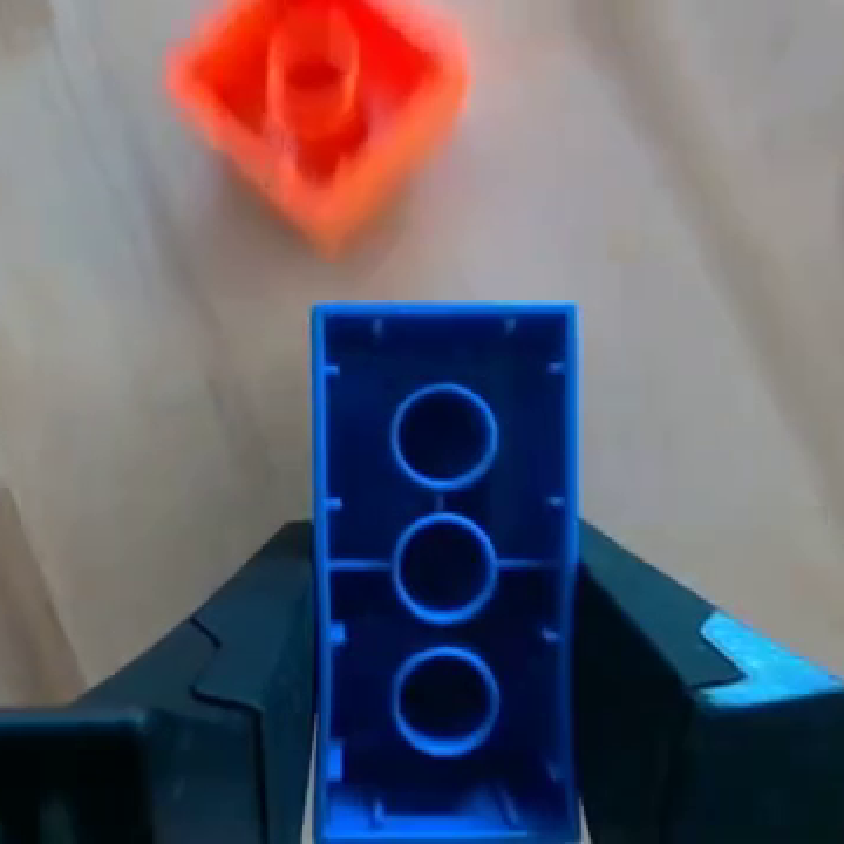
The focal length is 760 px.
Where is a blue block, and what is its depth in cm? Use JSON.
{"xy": [446, 495], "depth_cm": 8.9}
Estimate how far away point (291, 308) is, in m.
0.12
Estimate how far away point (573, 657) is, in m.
0.08
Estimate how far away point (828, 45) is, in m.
0.12
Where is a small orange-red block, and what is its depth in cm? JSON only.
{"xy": [317, 83], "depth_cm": 10.6}
